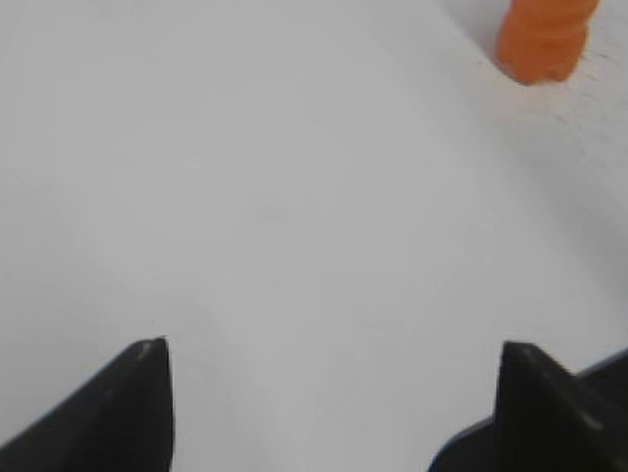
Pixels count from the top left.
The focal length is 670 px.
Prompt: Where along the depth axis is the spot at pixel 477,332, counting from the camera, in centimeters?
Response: Around 38 cm

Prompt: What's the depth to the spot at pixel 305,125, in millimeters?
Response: Around 464 mm

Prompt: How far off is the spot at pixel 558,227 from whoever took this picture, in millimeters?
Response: Around 421 mm

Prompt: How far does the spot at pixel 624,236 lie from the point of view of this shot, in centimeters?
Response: Around 42 cm

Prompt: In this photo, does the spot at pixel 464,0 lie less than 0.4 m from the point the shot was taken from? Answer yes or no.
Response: No

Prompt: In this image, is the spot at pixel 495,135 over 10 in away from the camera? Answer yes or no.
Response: Yes

